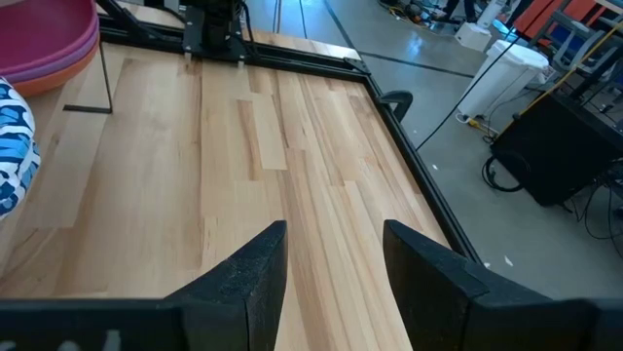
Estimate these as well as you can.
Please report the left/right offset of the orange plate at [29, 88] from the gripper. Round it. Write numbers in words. Twenty-four centimetres to the left
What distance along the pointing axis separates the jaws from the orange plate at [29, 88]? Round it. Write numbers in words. Seventeen centimetres
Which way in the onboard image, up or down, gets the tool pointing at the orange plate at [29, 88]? Up
